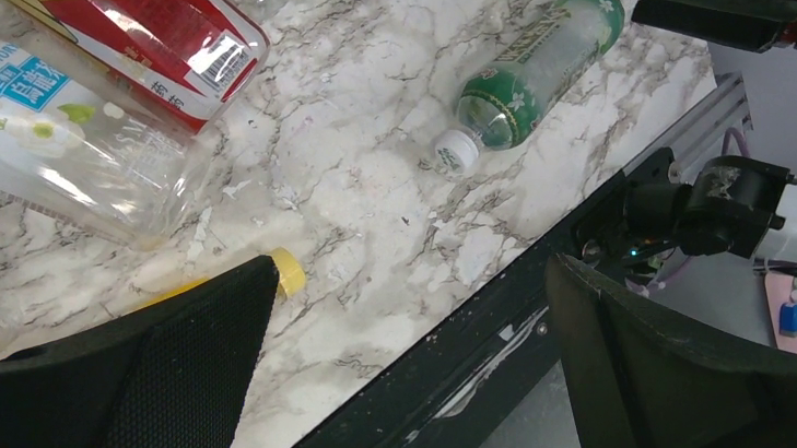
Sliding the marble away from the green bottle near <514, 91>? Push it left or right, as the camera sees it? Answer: left
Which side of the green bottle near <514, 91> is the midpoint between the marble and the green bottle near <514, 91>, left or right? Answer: left
